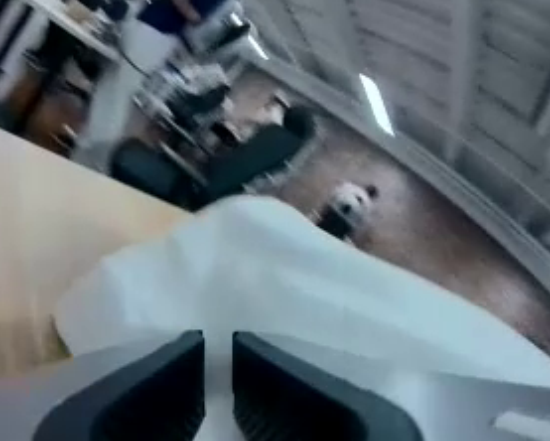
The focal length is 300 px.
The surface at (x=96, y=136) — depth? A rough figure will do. Approx. 5 ft.
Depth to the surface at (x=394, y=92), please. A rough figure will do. Approx. 13 ft.
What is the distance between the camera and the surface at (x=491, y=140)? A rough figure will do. Approx. 10 ft.
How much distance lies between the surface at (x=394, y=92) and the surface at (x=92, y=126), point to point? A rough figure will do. Approx. 13 ft.
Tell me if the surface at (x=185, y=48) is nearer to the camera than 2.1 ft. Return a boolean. False
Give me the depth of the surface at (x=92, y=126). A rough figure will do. Approx. 4 ft.
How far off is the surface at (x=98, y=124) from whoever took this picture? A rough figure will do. Approx. 4 ft.
